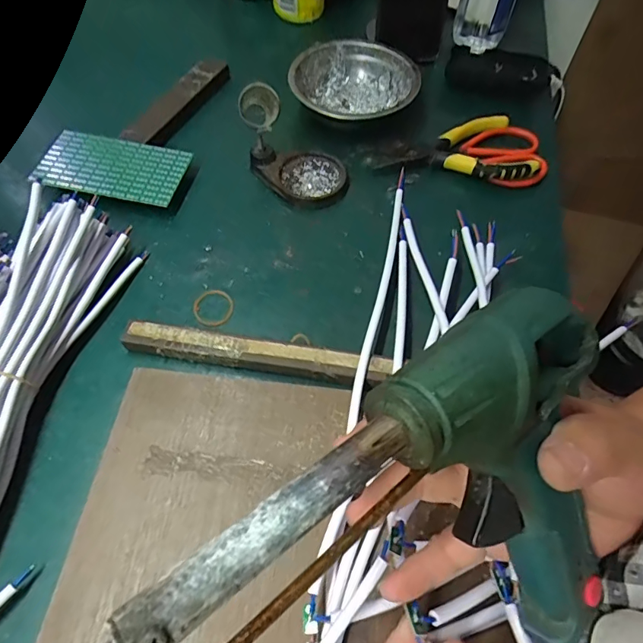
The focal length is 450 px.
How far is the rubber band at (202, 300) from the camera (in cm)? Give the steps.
Opposite edges: (192, 308), (234, 308)
Physical size ≈ 3.3 cm
Apparent size = 234 - 192 = 42 px
Distance from the camera = focal length · physical size / apparent size = 450 · 3.3 / 42 = 35.4 cm
